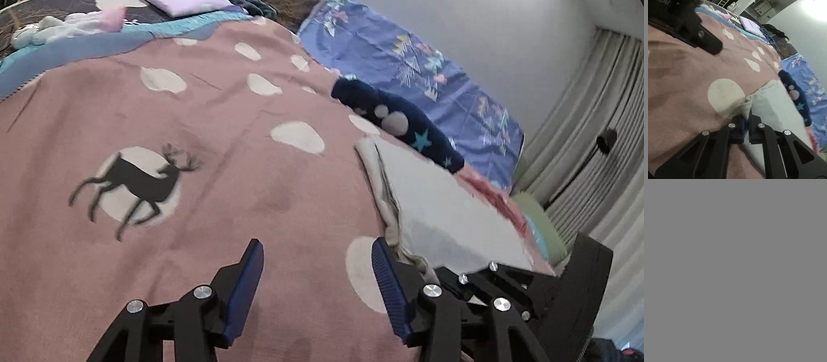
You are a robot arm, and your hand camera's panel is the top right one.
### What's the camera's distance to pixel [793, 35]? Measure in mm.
Looks like 989 mm.

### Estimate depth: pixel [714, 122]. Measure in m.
Somewhere near 0.092 m.

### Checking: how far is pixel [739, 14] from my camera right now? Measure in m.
About 1.951 m from the camera.

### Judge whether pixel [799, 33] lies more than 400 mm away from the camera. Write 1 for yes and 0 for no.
1

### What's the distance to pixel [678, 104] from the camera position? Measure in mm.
Depth: 75 mm.

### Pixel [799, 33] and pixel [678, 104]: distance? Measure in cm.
roughly 169.8 cm

